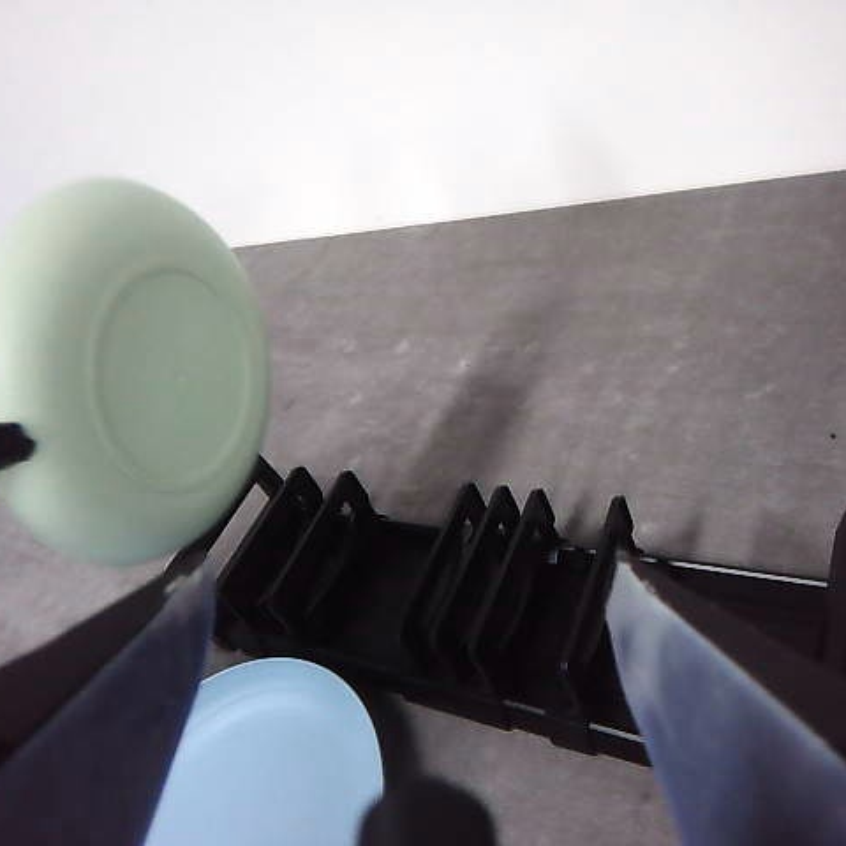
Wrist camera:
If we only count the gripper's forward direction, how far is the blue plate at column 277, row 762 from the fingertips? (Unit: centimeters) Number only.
26.4

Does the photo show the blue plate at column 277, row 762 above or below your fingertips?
Below

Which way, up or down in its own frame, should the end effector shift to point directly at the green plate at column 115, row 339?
down

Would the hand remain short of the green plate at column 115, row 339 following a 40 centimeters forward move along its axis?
No

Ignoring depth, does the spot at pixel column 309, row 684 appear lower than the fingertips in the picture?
Yes

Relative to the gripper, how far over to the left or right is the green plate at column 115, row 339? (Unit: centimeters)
left by 13.7

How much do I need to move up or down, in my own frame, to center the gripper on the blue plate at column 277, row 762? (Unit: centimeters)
down by 30.0

